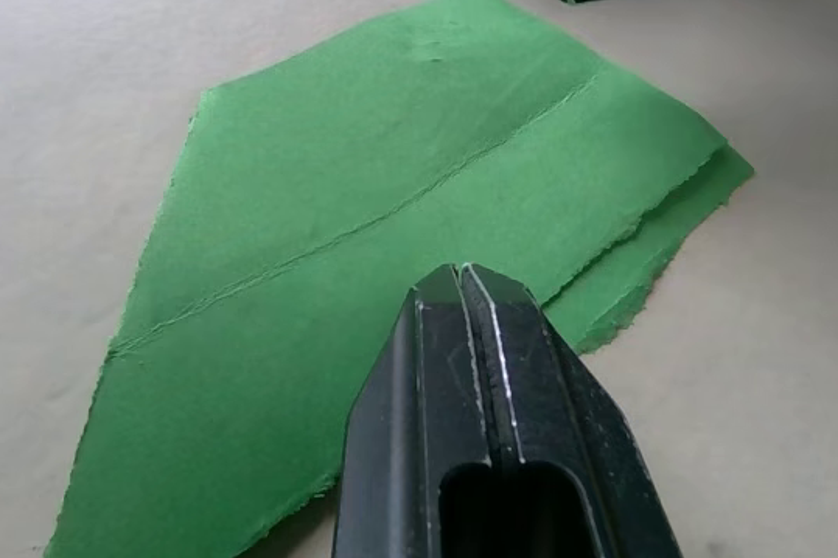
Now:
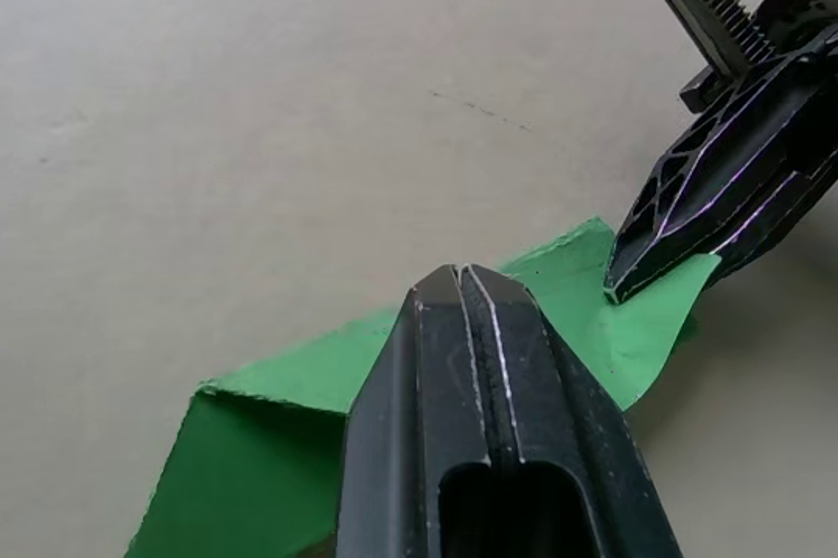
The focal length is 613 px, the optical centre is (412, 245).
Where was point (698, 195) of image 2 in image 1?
moved
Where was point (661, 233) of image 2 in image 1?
moved
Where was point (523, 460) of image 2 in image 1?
on the gripper
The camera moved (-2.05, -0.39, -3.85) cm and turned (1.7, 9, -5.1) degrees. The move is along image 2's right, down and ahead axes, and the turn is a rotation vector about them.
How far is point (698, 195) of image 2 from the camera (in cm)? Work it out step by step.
In image 1: it moved, so can't triangulate
Depth by eye ≈ 14.3 cm
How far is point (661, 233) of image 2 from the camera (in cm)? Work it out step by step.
In image 1: it moved, so can't triangulate
Depth by eye ≈ 14.3 cm
